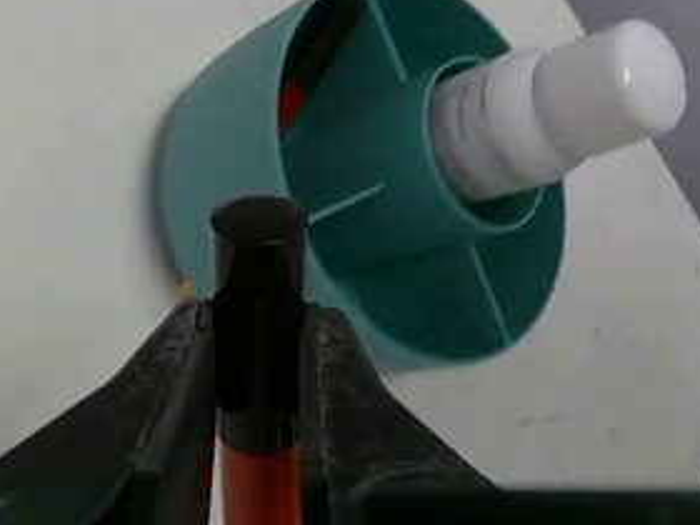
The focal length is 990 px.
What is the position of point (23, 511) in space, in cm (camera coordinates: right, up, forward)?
(-2.4, -1.8, 7.2)

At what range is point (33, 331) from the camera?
1.131 ft

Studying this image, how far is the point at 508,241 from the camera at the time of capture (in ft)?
1.330

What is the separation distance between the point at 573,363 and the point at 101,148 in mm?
293

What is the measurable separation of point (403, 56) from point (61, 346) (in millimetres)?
179

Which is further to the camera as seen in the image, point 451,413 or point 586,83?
point 451,413

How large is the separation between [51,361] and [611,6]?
45.7cm

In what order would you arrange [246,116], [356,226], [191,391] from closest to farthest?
[191,391] → [246,116] → [356,226]

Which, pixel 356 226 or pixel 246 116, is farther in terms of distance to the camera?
pixel 356 226

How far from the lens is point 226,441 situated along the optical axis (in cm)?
15.2

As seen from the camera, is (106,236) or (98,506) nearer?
(98,506)

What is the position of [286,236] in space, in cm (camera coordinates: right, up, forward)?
(-0.9, 0.4, 13.1)

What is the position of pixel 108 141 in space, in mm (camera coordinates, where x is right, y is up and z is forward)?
(-94, 47, 377)

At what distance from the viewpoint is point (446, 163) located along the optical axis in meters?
0.324

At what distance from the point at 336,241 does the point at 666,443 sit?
1.009ft

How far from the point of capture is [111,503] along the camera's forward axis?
0.243ft

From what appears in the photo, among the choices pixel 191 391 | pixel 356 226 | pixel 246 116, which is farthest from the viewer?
pixel 356 226

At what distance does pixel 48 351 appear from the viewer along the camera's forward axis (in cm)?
34.7

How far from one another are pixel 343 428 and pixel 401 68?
28.9cm

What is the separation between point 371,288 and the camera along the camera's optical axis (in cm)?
39.9

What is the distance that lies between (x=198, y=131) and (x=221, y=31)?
93 mm

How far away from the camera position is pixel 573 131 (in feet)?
0.979

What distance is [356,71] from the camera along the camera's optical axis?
1.218ft
